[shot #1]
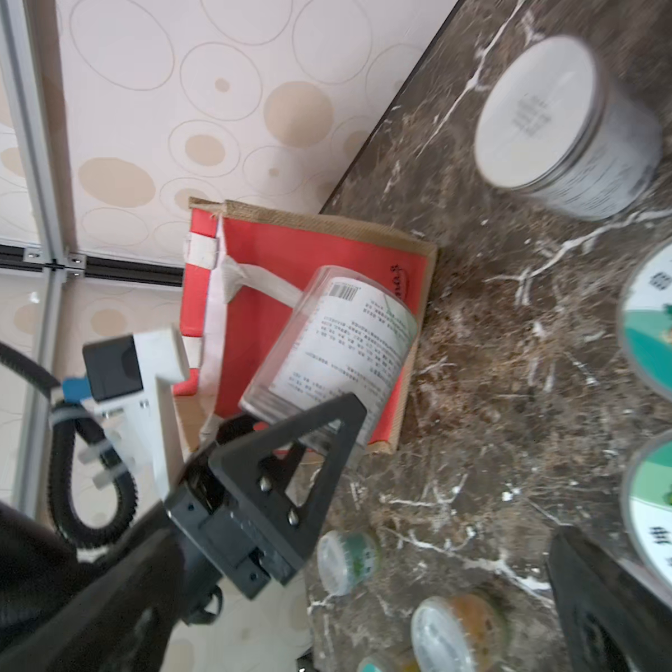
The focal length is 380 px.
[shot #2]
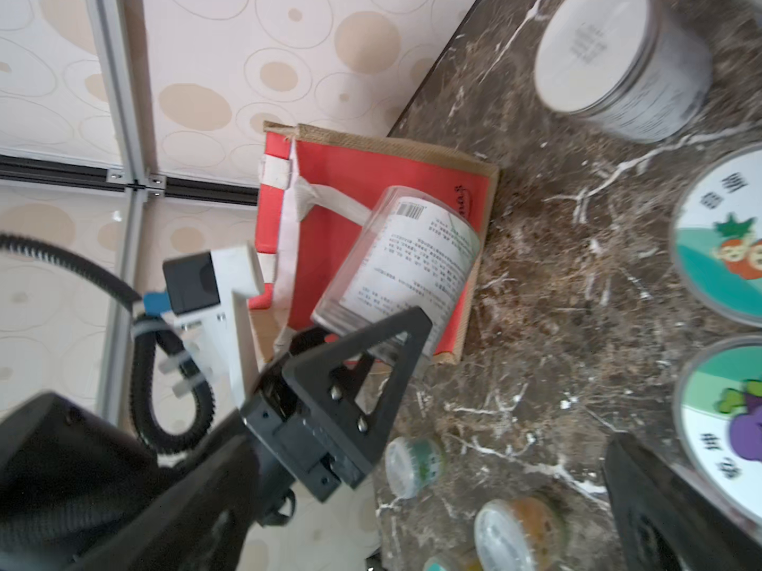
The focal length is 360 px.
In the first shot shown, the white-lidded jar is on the right.
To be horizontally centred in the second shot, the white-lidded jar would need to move left.
